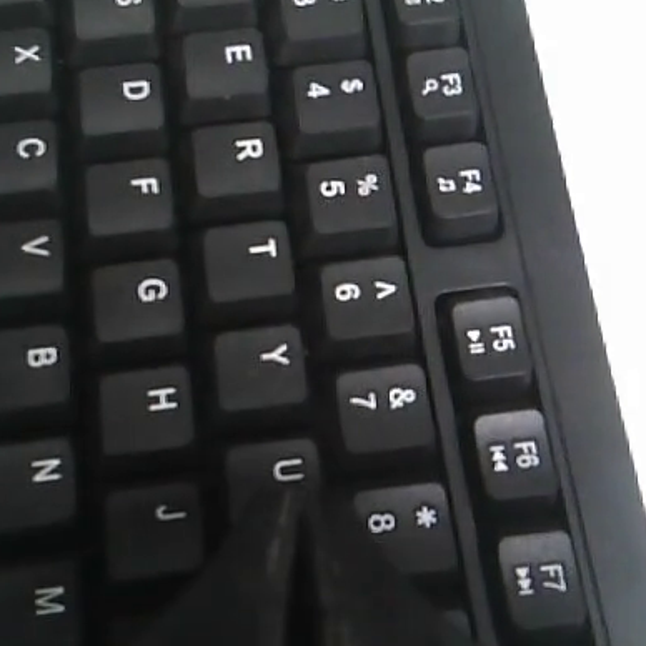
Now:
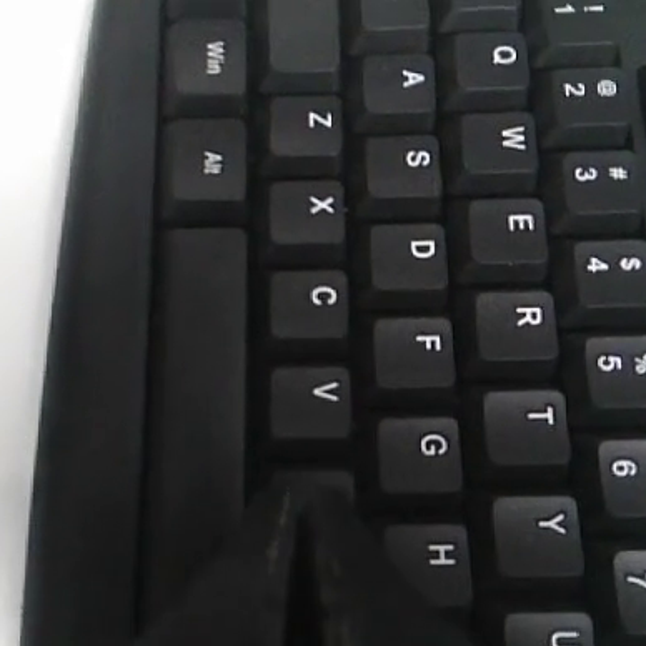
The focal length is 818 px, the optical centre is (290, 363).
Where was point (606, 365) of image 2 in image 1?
[329, 191]
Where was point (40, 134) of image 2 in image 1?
out of view
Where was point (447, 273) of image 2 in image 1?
[166, 116]
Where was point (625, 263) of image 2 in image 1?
[346, 86]
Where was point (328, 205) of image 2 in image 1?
[35, 54]
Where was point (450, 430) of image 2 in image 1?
[168, 273]
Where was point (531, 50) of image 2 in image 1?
out of view
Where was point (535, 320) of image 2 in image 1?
[255, 152]
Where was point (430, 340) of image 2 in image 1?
[145, 184]
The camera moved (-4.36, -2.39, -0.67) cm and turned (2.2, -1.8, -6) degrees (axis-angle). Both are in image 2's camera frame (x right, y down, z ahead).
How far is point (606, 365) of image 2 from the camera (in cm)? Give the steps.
Match in image 1: (329, 191)
Lens distortion: small
Without the rotation = (329, 191) rotated by (-2.2, 1.8, 6) degrees = (370, 229)
Parallax in x = 370 - 606 = -236 px
Pixels from centre = 370 - 290 = 80 px
Depth = (focal length · move right - pixels from centre · move ahead) / parallax = (818 · (-4.36) - 80 · (-0.67)) / (-236) = (-3566.48 - (-53.6)) / (-236) = -3512.88 / (-236) = 14.9 cm
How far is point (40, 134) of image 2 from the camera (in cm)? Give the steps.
Match in image 1: out of view, so can't triangulate
Depth ≈ 18.5 cm
